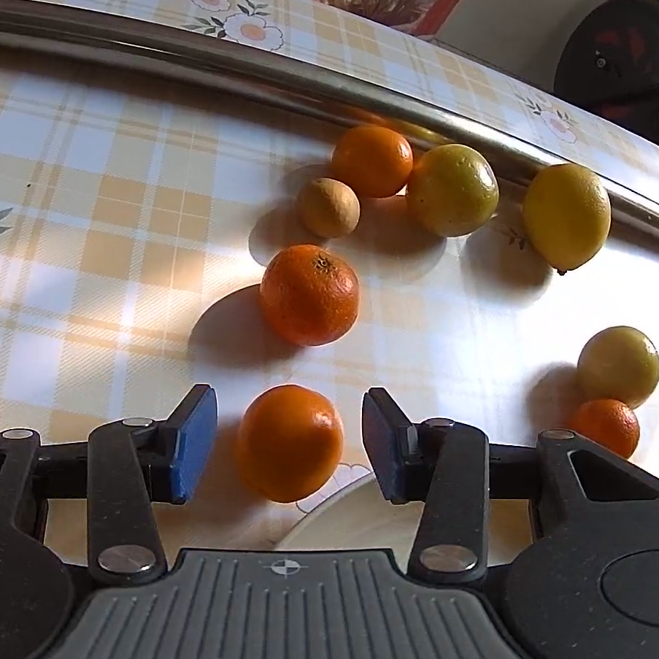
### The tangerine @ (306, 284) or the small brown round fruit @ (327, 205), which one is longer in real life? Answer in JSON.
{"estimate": "tangerine"}

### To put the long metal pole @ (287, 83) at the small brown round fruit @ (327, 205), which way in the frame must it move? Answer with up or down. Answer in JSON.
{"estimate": "down"}

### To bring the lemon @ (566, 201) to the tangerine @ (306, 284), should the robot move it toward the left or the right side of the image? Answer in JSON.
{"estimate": "left"}

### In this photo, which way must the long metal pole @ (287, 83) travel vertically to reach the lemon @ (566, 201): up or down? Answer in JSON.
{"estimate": "down"}

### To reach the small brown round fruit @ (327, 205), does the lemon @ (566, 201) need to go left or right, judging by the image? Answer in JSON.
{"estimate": "left"}

